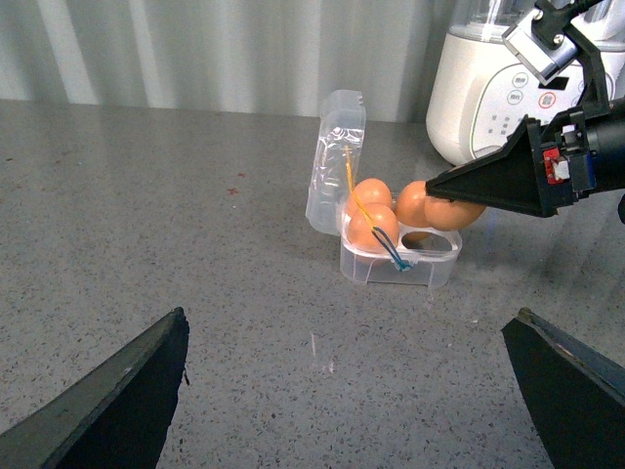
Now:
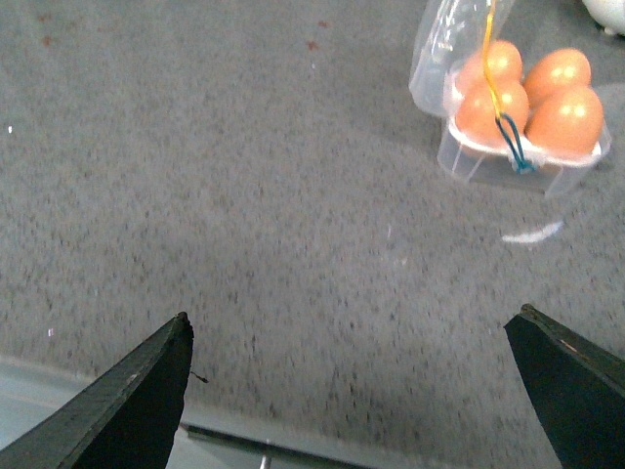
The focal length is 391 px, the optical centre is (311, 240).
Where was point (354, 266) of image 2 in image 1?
[274, 363]
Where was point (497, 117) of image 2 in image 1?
[372, 230]
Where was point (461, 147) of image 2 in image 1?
[355, 256]
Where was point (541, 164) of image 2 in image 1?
[416, 262]
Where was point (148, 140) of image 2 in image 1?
[85, 275]
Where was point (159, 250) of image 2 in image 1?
hidden
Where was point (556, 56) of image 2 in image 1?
[414, 185]
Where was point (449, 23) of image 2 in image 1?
[323, 169]
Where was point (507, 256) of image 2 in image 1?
[402, 339]
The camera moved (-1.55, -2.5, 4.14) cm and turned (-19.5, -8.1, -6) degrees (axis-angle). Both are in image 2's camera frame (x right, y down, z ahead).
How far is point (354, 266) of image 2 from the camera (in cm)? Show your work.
In image 1: (274, 363)
Lens distortion: small
With the camera's turn undone = (274, 363) rotated by (19.5, 8.1, 6) degrees = (325, 224)
Shift in y = 224 - 266 = -42 px
Pixels from centre = 224 - 240 = -16 px
Depth = (focal length × move down - pixels from centre × move ahead) / shift = (391 × (-2.5) - (-16) × 4.14) / (-42) = (-977.5 - (-66.24)) / (-42) = -911.26 / (-42) = 21.7 cm
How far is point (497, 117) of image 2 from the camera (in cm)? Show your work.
In image 1: (372, 230)
Lens distortion: small
With the camera's turn undone = (372, 230) rotated by (19.5, 8.1, 6) degrees = (445, 98)
Shift in x = 445 - 497 = -52 px
Pixels from centre = 445 - 311 = 134 px
Depth = (focal length × move right - pixels from centre × move ahead) / shift = (391 × (-1.55) - 134 × 4.14) / (-52) = (-606.05 - 554.76) / (-52) = -1160.81 / (-52) = 22.3 cm
